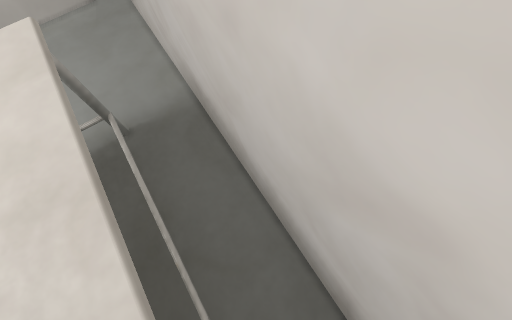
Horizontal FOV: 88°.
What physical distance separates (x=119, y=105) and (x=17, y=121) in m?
1.130

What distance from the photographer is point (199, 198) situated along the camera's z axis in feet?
5.360

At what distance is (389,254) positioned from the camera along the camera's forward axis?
1.545 feet

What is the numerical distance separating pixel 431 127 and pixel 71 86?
1.637 m

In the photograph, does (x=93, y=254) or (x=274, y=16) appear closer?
(x=274, y=16)

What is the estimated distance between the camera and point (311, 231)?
0.943m

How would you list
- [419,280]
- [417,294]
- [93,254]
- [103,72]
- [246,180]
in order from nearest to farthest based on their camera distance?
[419,280] < [417,294] < [93,254] < [246,180] < [103,72]

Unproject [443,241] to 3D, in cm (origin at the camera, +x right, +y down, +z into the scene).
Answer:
(22.6, 9.8, 31.7)

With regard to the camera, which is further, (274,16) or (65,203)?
(65,203)

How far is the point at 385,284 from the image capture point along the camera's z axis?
0.570m

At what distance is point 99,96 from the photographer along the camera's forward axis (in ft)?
6.654

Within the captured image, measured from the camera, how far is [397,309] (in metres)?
0.588

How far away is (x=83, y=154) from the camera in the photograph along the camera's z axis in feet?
2.738

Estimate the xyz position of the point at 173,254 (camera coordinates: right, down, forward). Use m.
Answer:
(-0.400, 0.458, 1.278)

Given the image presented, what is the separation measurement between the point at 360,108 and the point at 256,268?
1309mm

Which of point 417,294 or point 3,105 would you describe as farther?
point 3,105

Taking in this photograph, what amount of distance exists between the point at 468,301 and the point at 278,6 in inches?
18.08

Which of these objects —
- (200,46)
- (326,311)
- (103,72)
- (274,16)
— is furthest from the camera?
(103,72)

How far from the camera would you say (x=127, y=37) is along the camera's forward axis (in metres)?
2.278

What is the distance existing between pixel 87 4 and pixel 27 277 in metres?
2.737

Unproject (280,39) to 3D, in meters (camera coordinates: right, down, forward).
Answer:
(0.037, -0.184, 0.402)

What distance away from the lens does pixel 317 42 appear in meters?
0.325

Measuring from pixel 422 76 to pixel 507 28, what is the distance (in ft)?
0.222
